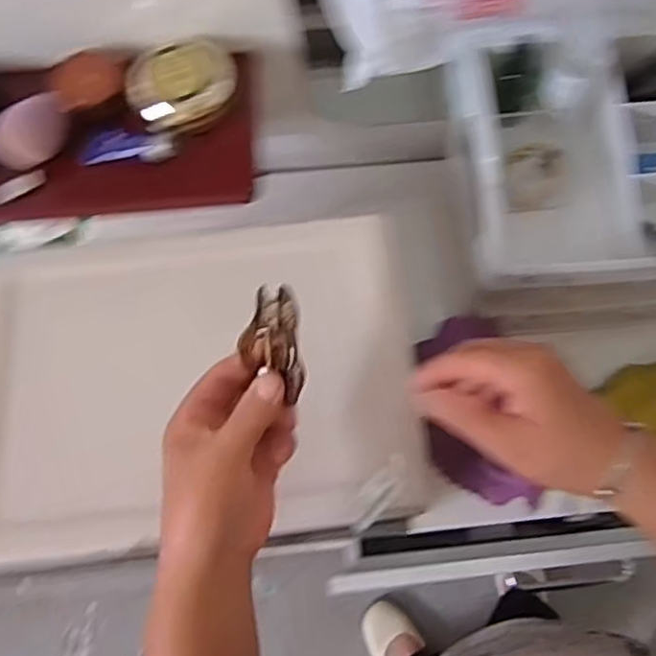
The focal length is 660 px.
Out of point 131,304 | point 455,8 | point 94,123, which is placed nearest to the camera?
point 455,8

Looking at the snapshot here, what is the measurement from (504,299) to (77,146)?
378mm

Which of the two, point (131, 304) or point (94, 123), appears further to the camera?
point (131, 304)

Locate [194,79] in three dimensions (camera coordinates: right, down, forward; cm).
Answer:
(-9.6, -19.1, 50.4)

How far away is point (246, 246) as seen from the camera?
617mm

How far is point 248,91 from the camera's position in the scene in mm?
539

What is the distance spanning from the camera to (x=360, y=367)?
50.6 centimetres

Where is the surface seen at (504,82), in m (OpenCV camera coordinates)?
(0.154, -0.212, 0.537)

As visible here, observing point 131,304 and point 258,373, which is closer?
point 258,373

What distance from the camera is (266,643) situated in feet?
4.622

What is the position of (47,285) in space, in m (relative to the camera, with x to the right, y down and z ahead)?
(-0.215, -0.038, 0.555)

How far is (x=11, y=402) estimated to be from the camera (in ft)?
1.709

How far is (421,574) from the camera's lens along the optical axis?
2.216ft

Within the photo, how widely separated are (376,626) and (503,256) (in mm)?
997

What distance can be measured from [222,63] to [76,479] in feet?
1.070

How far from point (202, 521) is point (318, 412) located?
0.145 meters

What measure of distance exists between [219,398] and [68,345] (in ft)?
0.629

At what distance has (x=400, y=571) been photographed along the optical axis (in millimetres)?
676

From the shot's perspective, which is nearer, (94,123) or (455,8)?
(455,8)

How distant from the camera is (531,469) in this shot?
1.174 ft

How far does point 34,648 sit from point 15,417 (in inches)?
42.63

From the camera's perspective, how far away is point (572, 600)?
1169 mm

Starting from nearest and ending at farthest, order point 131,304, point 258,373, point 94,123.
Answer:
point 258,373, point 94,123, point 131,304
